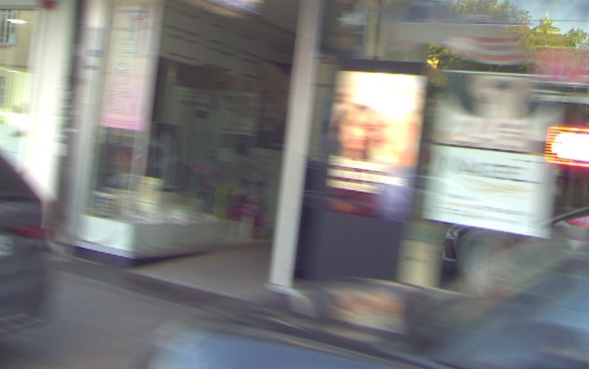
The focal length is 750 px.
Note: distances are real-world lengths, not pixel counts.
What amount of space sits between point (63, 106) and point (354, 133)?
11.0 feet

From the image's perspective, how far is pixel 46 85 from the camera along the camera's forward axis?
27.3 ft

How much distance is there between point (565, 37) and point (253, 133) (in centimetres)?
543

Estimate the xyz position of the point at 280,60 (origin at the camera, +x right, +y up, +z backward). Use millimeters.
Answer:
(-235, 1806, -11268)

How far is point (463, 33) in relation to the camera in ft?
20.2

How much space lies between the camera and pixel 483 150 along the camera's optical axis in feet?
20.1

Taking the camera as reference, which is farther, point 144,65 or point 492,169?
point 144,65

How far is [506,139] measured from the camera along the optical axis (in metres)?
6.00

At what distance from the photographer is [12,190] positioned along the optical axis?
416 cm

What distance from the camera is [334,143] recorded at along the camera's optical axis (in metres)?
6.72

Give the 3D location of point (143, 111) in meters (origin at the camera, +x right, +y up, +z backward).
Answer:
(-1.58, 0.73, -7.71)

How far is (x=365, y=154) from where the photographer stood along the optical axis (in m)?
6.56

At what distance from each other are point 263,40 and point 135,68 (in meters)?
3.37

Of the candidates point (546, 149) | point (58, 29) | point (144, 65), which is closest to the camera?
point (546, 149)

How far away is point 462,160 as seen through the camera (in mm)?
6220

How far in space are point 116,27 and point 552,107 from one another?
451 cm

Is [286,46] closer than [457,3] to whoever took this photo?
No

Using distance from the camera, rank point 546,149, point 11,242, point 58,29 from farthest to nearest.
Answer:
point 58,29 → point 546,149 → point 11,242

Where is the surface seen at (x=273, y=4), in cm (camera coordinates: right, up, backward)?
(-23, 191, -819)

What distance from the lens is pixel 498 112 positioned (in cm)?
609

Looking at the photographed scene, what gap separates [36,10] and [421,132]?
4769 millimetres

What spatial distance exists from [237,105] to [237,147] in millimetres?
1102

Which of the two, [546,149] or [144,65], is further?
[144,65]
